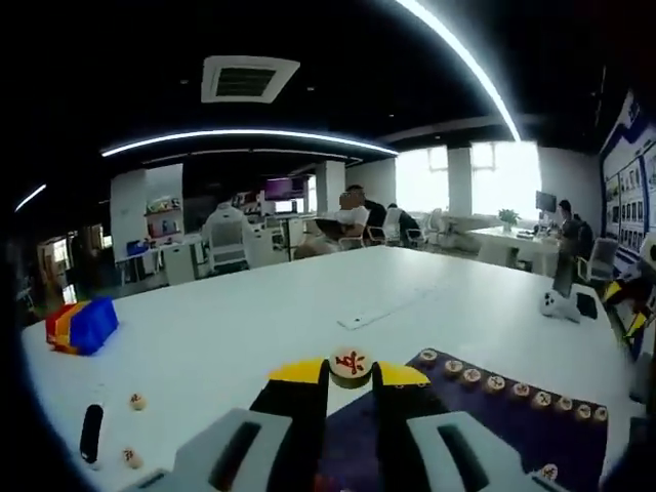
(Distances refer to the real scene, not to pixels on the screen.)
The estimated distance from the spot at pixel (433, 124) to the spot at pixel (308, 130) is 255.5 cm.
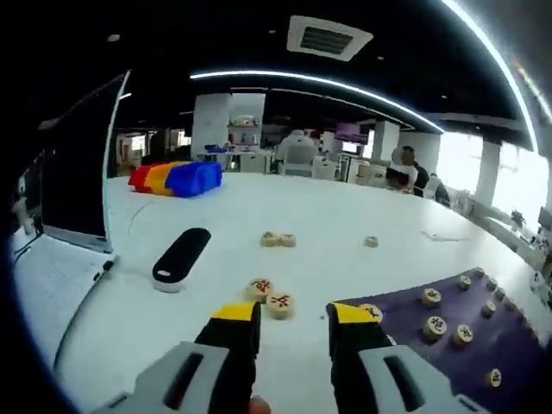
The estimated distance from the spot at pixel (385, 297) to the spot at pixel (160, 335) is 23.0 cm.
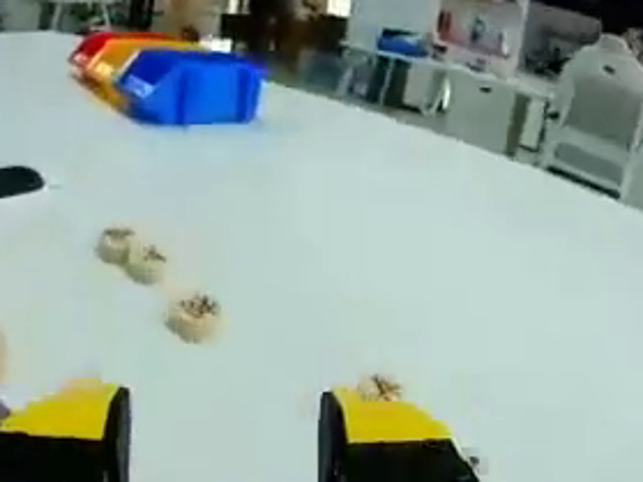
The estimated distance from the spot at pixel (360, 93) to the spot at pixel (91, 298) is 394.9 cm.
